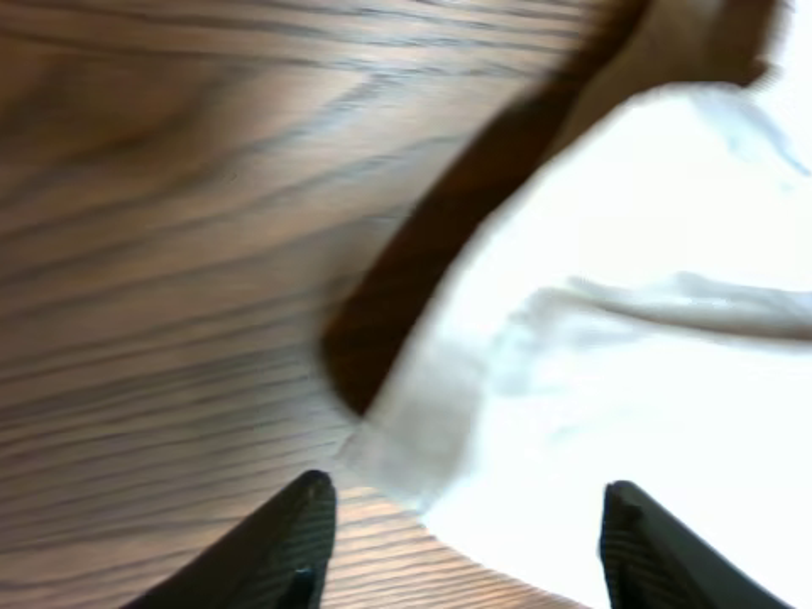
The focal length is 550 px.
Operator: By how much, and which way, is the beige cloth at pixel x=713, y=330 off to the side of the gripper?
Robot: 90 mm right
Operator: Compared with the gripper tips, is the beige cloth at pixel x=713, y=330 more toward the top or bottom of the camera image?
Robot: top
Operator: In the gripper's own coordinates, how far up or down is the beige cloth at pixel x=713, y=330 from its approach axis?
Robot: 26 mm down
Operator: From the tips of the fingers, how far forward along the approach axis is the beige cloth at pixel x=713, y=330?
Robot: 109 mm
